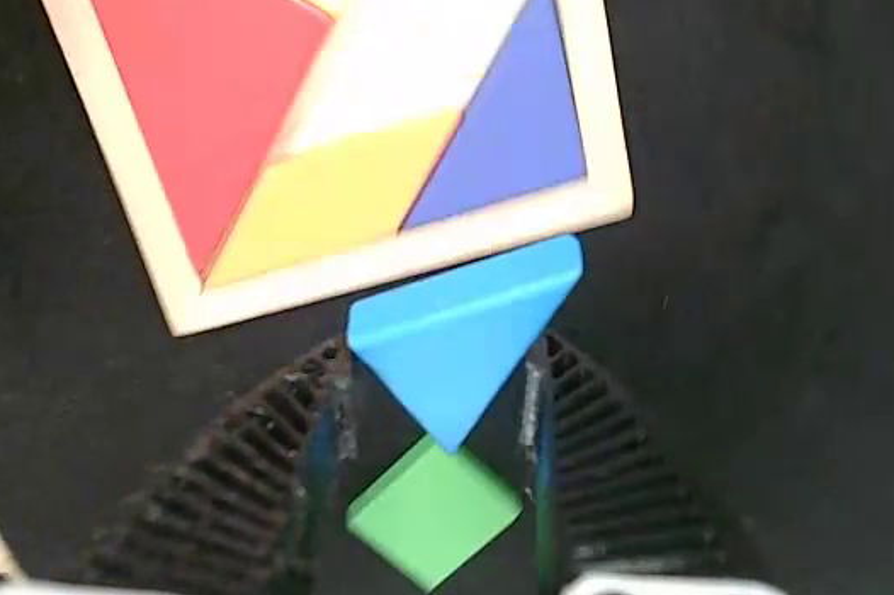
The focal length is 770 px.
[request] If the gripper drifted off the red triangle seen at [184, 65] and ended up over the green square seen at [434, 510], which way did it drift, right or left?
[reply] right
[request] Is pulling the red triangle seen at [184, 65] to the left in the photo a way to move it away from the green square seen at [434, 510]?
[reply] yes
